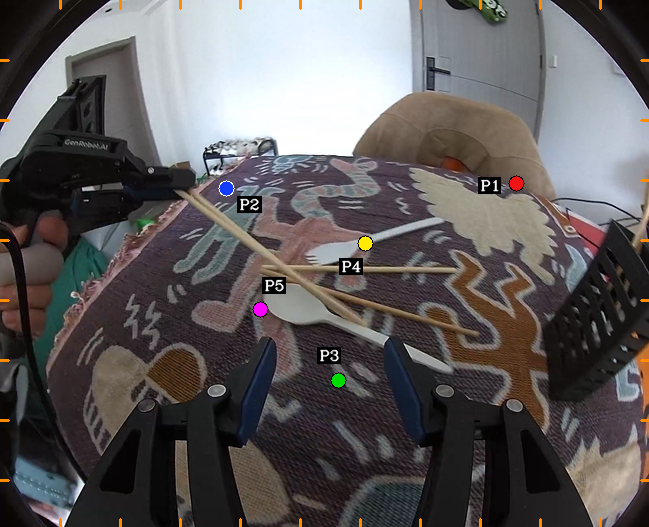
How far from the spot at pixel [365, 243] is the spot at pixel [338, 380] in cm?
14.2 centimeters.

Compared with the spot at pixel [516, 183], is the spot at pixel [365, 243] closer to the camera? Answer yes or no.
Yes.

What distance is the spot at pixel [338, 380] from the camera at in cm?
15.7 centimeters.

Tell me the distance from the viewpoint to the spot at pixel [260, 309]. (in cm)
20.3 centimeters.

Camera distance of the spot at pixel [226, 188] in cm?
40.3 centimeters.

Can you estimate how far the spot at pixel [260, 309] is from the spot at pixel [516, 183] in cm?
59.6 centimeters.

